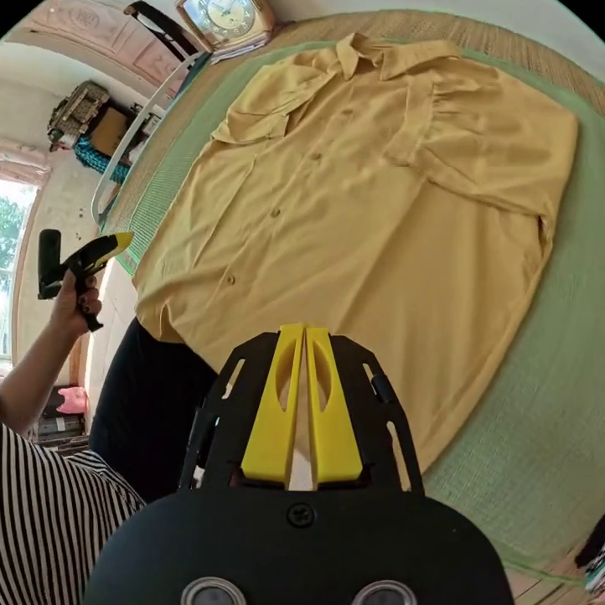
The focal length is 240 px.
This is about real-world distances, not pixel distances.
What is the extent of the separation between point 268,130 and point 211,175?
12.3cm

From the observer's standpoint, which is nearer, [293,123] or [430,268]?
[430,268]

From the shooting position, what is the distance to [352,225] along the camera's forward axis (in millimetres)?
233

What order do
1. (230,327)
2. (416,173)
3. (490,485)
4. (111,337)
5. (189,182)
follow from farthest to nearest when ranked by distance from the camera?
1. (111,337)
2. (189,182)
3. (230,327)
4. (416,173)
5. (490,485)

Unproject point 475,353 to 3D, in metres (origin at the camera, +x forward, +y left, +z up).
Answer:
(0.161, -0.144, -0.038)

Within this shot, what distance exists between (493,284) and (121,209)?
0.863m

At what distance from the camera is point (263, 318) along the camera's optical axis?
0.256m

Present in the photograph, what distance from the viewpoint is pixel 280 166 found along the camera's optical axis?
0.297 m

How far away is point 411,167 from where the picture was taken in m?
0.212

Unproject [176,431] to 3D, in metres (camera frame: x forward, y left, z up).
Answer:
(0.284, 0.189, -0.186)

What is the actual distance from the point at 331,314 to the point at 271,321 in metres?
0.068

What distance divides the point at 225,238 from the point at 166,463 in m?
0.336

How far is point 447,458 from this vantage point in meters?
0.150

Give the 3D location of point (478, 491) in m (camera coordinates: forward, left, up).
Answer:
(0.126, -0.156, -0.158)

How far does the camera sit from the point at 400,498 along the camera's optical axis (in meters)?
0.041

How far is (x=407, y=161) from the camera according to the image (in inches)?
8.44

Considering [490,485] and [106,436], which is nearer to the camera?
[490,485]

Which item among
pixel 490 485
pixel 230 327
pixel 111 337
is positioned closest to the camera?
pixel 490 485

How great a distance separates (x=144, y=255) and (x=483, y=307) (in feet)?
1.748

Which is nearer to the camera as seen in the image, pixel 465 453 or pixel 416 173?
pixel 465 453

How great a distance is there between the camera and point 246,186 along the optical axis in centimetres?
32.0

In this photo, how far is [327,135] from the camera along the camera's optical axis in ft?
0.889

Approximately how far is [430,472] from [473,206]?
24.7 cm
